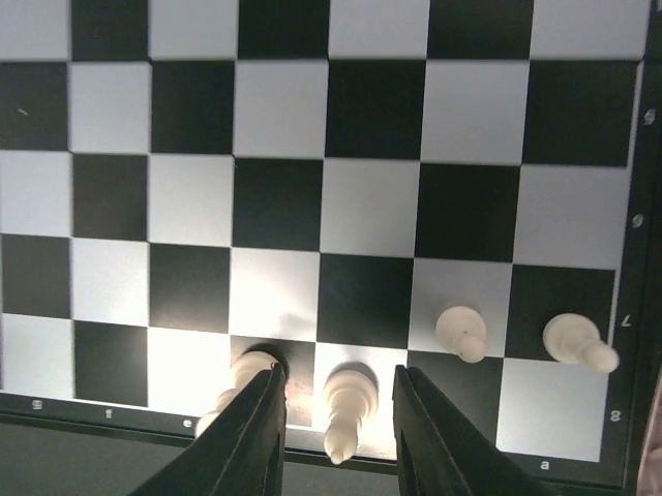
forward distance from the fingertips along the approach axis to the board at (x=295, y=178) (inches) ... 2.4
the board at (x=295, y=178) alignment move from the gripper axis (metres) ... left: 0.015 / up: 0.033
